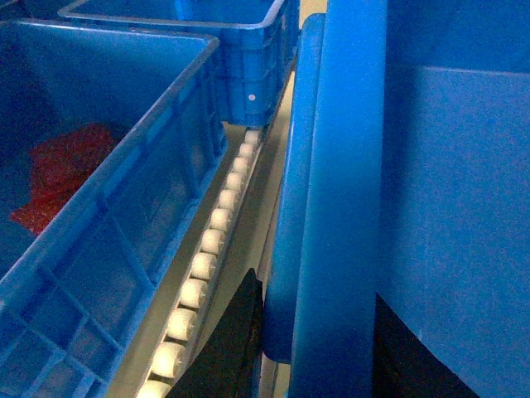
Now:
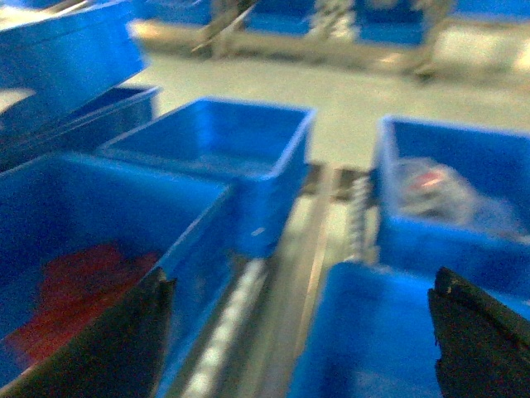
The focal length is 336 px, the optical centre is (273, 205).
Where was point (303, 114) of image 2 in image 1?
out of view
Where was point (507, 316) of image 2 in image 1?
on the gripper
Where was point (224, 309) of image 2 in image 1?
[224, 180]
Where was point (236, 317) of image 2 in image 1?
[237, 186]
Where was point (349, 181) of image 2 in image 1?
hidden
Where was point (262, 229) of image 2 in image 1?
[258, 92]
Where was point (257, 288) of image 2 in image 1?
[257, 159]
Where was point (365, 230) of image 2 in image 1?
hidden
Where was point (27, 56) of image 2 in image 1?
out of view
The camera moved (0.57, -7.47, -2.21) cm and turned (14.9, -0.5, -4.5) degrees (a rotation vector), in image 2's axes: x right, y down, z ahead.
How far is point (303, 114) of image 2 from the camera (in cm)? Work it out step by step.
Match in image 1: out of view, so can't triangulate
Estimated depth: about 84.5 cm
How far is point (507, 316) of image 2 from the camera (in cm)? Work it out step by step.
Match in image 1: it moves with the camera, so can't triangulate
Estimated depth: about 7.4 cm
